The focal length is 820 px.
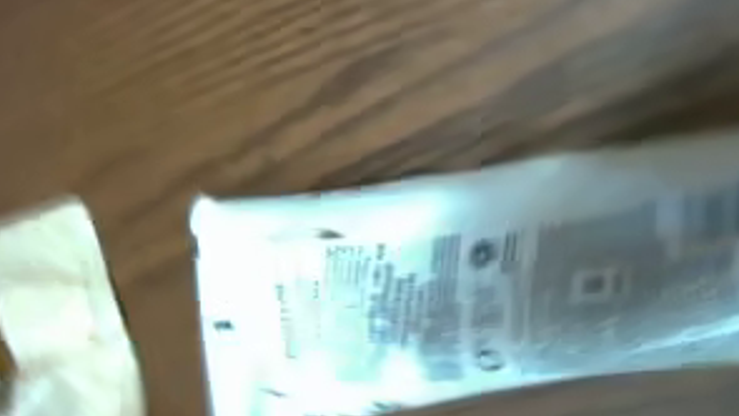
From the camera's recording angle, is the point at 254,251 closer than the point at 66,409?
Yes

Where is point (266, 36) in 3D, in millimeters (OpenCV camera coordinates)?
(-30, -51, 243)

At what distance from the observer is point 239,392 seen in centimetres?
24.5

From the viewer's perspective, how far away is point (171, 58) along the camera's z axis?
0.850 feet

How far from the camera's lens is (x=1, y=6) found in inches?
11.24

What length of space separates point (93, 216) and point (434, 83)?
13.4 centimetres

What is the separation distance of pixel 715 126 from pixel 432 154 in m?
0.074

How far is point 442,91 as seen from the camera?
22.3 centimetres

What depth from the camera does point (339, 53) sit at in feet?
0.768

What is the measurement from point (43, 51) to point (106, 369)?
0.111 meters

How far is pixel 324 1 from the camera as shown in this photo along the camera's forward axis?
0.233 meters

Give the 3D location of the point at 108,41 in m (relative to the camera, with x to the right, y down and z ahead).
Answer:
(-0.084, -0.054, 0.268)

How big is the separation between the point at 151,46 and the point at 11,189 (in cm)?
8.4

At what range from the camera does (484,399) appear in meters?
0.233

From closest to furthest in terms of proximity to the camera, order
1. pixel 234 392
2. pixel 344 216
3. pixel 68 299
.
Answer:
1. pixel 344 216
2. pixel 234 392
3. pixel 68 299

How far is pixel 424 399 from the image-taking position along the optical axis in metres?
0.225

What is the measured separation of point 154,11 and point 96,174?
0.060m

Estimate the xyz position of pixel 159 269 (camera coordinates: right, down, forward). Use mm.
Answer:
(-71, 21, 276)

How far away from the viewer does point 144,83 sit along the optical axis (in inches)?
10.43

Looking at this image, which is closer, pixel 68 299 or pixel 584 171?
pixel 584 171

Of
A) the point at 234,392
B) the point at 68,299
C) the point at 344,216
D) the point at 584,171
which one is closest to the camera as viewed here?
the point at 584,171
